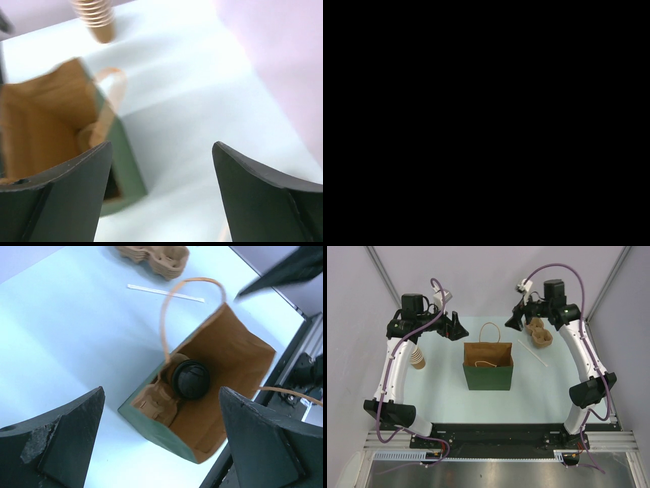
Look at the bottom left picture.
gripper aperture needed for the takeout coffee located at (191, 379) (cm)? Around 8.6 cm, I'd say.
